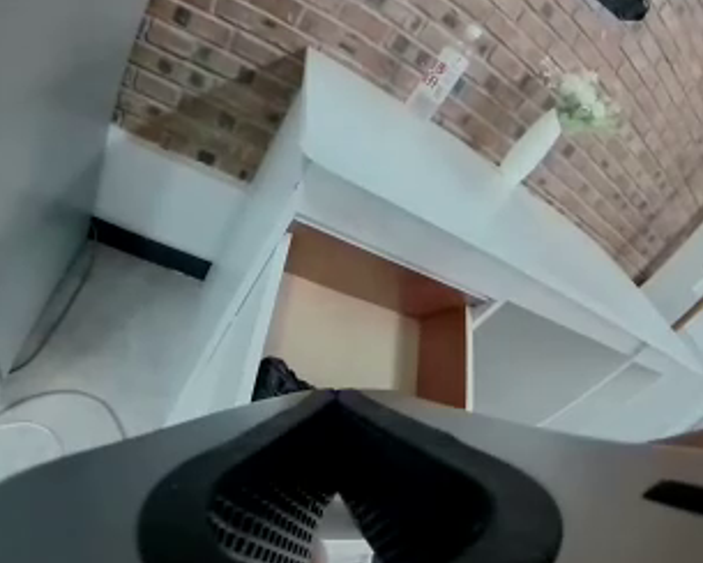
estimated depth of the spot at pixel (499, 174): 77.0 cm
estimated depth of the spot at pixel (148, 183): 75.6 cm
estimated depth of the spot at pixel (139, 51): 56.8 cm
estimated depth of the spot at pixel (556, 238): 61.3 cm
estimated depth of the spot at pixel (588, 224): 113.9 cm
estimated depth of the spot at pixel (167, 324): 83.4 cm
